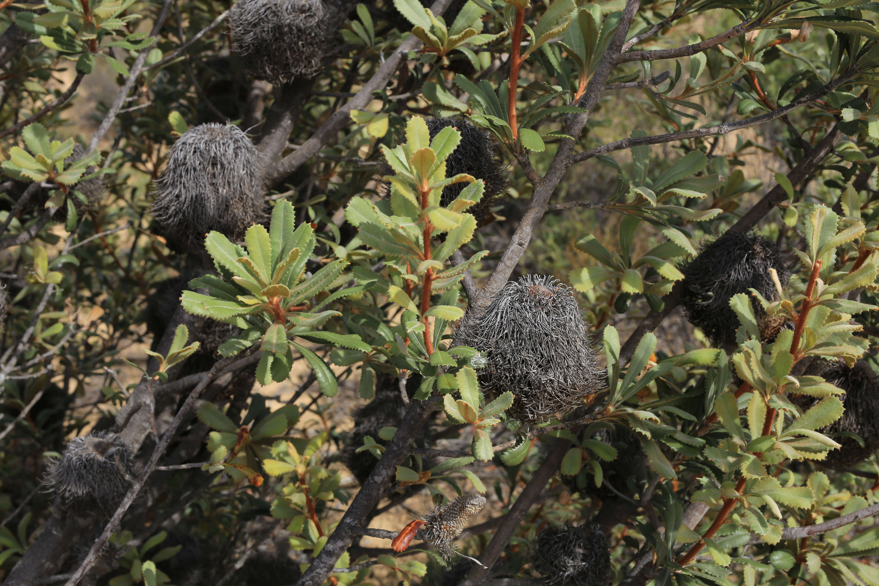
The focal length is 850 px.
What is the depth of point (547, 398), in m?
0.513
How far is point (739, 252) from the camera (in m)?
0.649
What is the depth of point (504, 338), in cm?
50.8
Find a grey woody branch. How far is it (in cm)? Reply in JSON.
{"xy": [712, 129], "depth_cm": 52.9}
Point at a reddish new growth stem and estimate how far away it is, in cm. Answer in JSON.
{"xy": [767, 421], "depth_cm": 58.3}
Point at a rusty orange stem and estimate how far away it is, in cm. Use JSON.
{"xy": [515, 70], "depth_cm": 54.5}
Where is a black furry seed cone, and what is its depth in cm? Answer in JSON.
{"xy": [468, 163], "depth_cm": 57.2}
